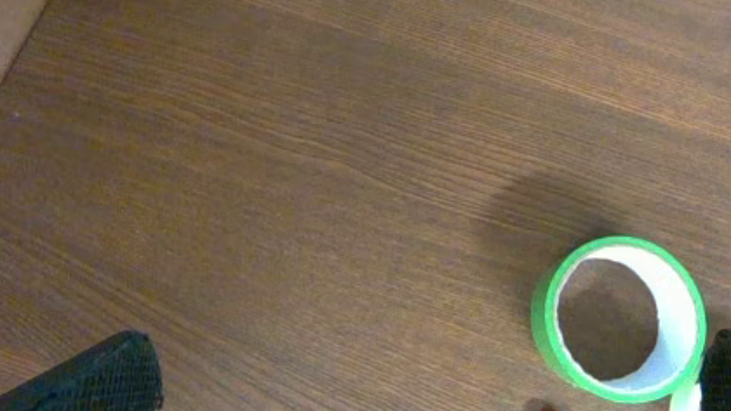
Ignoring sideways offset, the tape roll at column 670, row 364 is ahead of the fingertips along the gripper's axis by 165 mm.
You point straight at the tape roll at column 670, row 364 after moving 135 mm to the right and 175 mm down.
